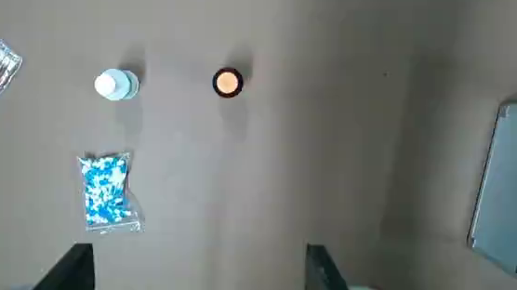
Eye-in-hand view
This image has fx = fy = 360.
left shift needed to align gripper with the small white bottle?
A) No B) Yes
B
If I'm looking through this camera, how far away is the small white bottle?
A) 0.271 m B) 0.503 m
B
